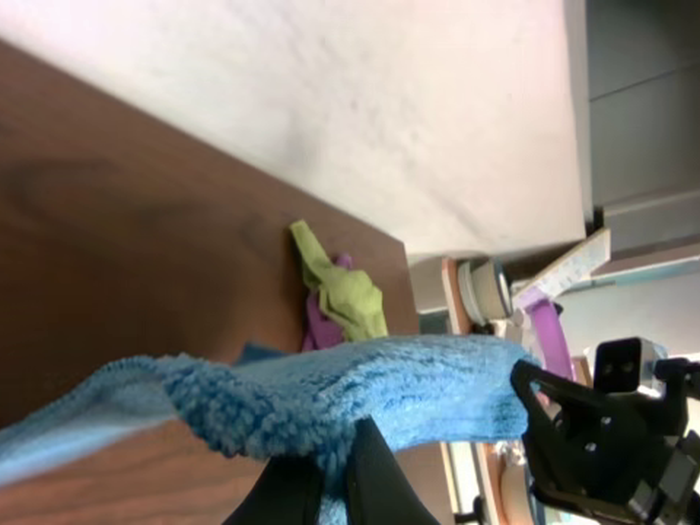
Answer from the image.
- Give me the depth of the spot at pixel (94, 317). (in cm) A rough figure will do.
= 33
- I'd like the distance from the camera to the spot at pixel (551, 101). (in cm) A rough figure will do.
= 63
- What's the camera's distance to the spot at pixel (524, 196) (cm)? A rough figure will do.
= 99
- Distance of the spot at pixel (489, 70) from the lens (cm)? A rough figure will do.
= 53
- Report the point-to-point distance between the spot at pixel (524, 196) and the spot at pixel (98, 498). (in cm) A rough figure will do.
= 91
- Estimate depth: the spot at pixel (98, 498). (in cm) A rough figure will do.
= 30
- Along the viewing direction, how far away is the spot at pixel (72, 215) (cm)? A rough figure will do.
= 33
- Could you estimate how far the spot at pixel (82, 277) is from the camera (cm)? A rough figure will do.
= 33
